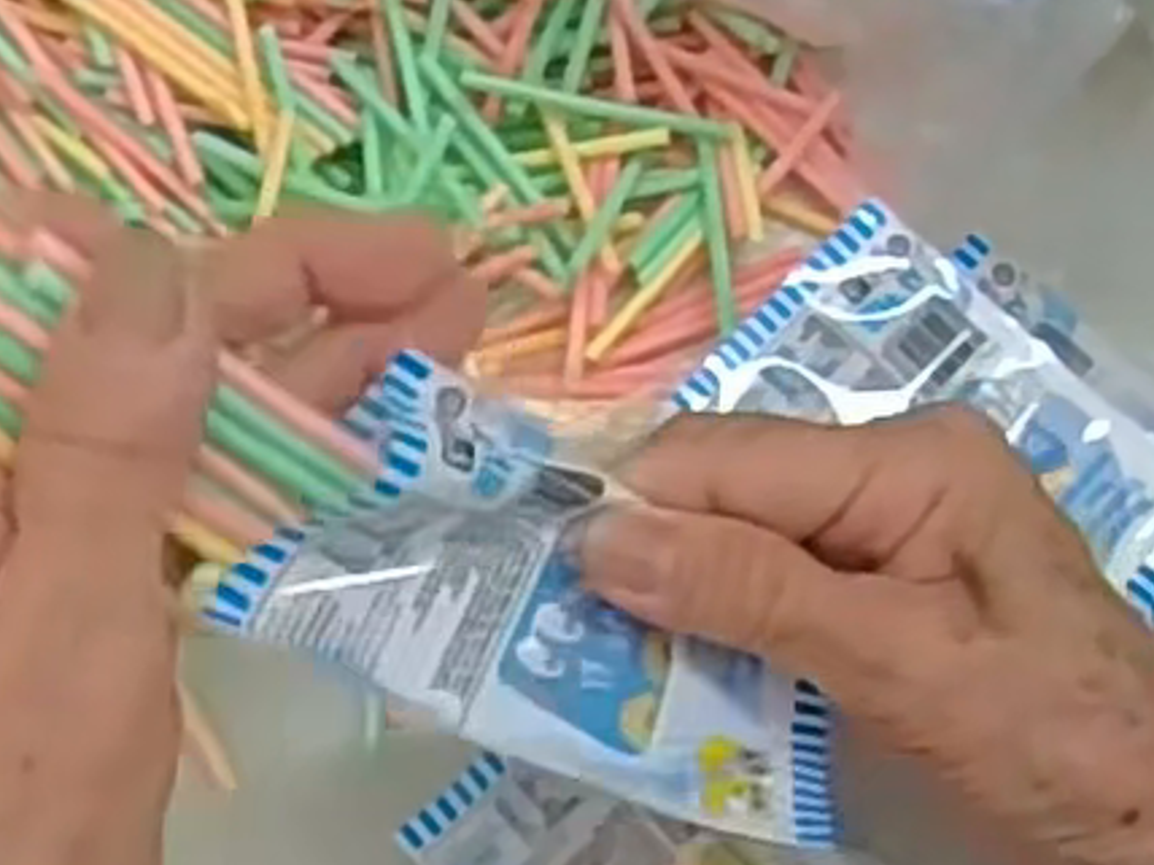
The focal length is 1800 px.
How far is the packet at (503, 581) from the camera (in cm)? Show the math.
Edge pixels: (234, 561), (832, 845)
Physical span: about 10.8 cm
Span in pixels = sqrt((832 - 234)^2 + (845 - 561)^2) = 662 px
Distance from the camera = focal length * physical span / span in pixels = 1800 * 10.8 / 662 = 29.4 cm
